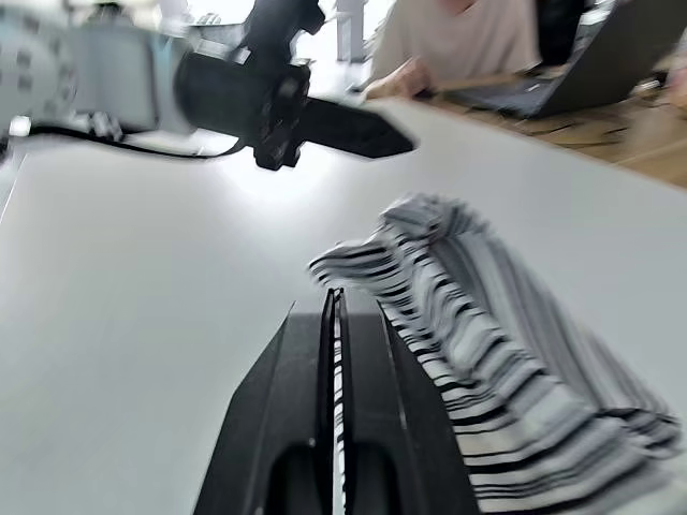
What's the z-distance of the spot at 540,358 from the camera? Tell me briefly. Close to 19.0 cm.
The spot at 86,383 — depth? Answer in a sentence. The spot at 86,383 sits about 20.5 cm away.
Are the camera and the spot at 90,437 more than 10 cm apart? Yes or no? yes
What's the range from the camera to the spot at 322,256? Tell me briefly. Somewhere near 27.6 cm.
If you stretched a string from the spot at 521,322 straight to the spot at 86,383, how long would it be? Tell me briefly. Roughly 28.1 cm in a straight line.
